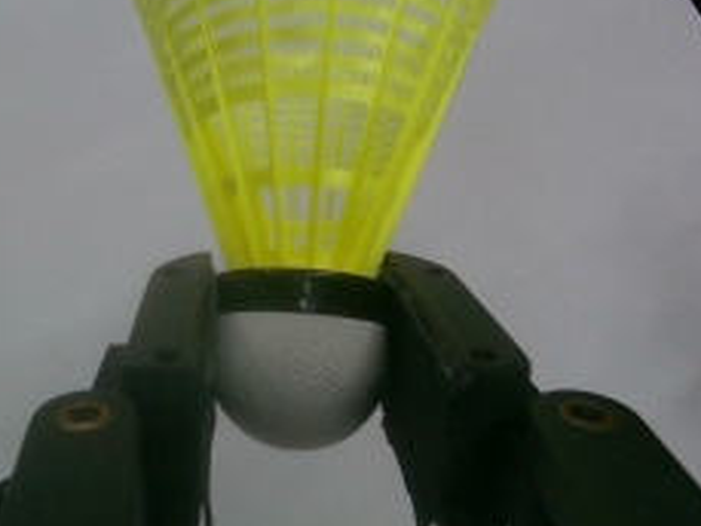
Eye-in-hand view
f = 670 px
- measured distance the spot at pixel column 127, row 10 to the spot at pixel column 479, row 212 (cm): 19.6
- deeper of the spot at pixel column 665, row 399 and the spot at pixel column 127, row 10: spot at pixel column 665, row 399
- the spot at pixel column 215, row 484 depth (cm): 24.6
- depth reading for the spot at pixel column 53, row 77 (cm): 25.8
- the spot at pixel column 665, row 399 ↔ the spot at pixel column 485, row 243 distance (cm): 12.8
